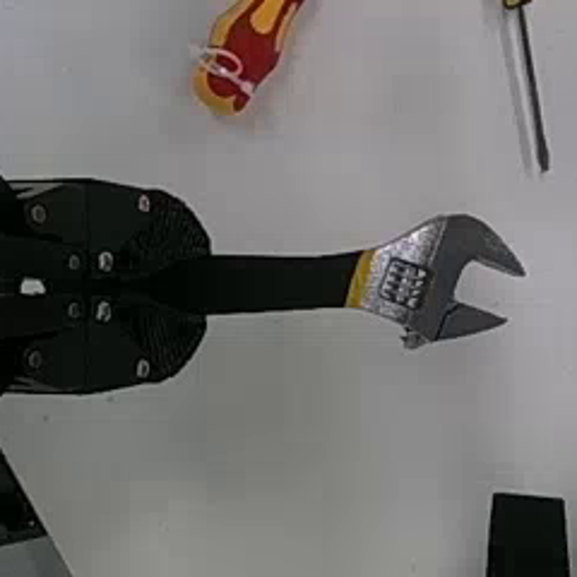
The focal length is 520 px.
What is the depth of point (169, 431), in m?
0.31
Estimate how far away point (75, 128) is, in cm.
25.6
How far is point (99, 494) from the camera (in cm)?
30.5
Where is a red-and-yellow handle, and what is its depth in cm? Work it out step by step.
Pixel: (251, 27)
Opposite edges: (212, 35), (275, 63)
Apparent size = sqrt((275 - 212)^2 + (63 - 35)^2) = 69 px
Physical size: about 3.2 cm
Distance = focal length * physical size / apparent size = 520 * 3.2 / 69 = 24.1 cm
